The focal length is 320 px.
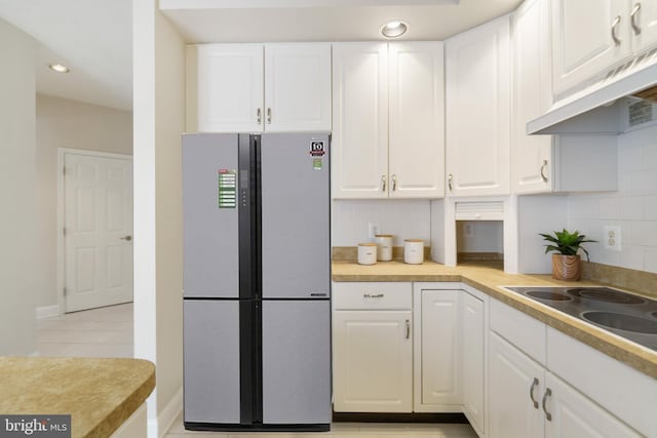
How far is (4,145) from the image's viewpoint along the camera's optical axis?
2471mm

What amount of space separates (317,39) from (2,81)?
8.07 feet

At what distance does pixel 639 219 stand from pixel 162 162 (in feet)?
7.98

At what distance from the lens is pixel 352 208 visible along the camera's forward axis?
8.07 ft

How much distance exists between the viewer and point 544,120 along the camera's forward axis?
131 centimetres

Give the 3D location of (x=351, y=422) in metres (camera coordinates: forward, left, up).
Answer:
(1.91, -0.14, -1.22)

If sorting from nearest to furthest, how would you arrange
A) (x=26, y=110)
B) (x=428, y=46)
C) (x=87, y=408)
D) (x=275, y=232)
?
(x=87, y=408), (x=275, y=232), (x=428, y=46), (x=26, y=110)

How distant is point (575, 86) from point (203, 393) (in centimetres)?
241

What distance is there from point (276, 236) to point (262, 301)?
1.25ft

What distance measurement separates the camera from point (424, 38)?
6.96ft

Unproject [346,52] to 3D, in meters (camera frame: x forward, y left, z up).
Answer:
(2.15, -0.12, 1.12)

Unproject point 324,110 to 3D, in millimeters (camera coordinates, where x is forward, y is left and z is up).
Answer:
(2152, 24, 735)

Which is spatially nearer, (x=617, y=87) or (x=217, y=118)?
(x=617, y=87)

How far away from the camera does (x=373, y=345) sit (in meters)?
1.84

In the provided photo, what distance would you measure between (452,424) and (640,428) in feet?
4.36

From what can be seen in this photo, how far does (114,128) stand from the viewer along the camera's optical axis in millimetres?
4355

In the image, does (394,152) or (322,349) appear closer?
(322,349)

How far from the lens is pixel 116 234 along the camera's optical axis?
4352 mm

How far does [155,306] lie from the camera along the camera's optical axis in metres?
1.79

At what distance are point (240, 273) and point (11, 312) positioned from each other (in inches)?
86.1

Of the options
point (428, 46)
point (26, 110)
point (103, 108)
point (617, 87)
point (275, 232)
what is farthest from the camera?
point (103, 108)

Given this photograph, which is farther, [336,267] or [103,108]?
[103,108]

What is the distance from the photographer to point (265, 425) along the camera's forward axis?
6.07 ft
